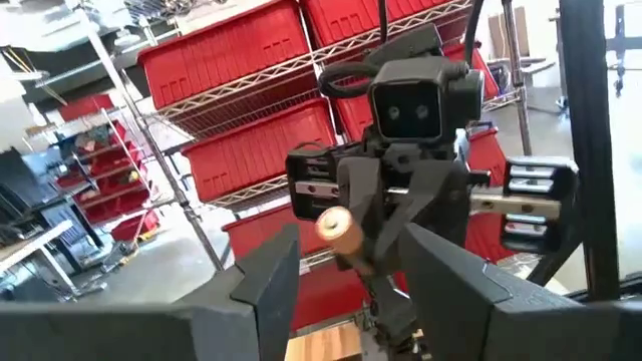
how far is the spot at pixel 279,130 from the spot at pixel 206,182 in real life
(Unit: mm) 263 mm
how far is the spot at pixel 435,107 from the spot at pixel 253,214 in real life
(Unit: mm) 976 mm
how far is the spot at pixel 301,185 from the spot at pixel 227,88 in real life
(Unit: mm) 608 mm
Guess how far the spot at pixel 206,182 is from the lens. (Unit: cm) 95 cm
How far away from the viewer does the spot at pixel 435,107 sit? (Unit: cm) 24 cm
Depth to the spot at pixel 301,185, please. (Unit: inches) 12 in
